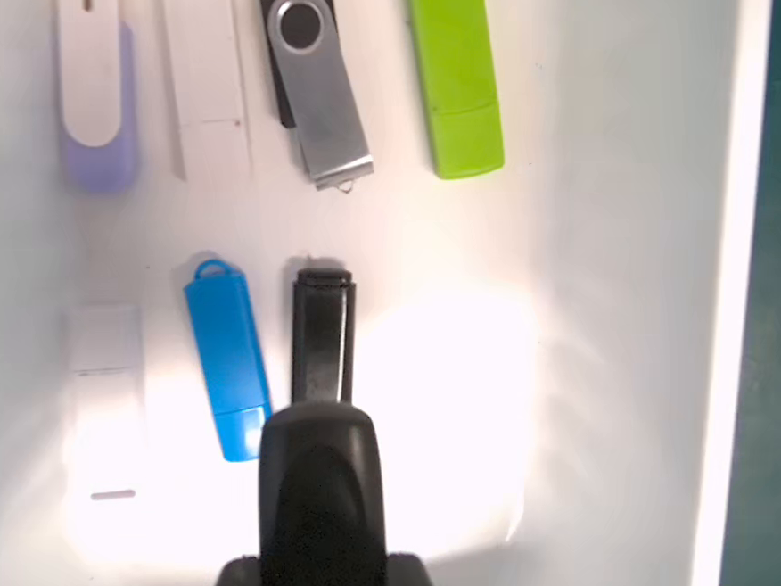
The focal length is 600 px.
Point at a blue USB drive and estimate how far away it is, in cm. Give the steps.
Location: (217, 298)
Opposite edges: (209, 260), (252, 458)
Size in pixels = √((252 - 209)² + (458 - 260)²) = 203 px
Real size ≈ 5.6 cm
Distance from the camera = focal length · real size / size in pixels = 600 · 5.6 / 203 = 16.6 cm
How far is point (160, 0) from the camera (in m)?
0.163
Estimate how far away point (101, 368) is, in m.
0.177
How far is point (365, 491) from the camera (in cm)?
8.9
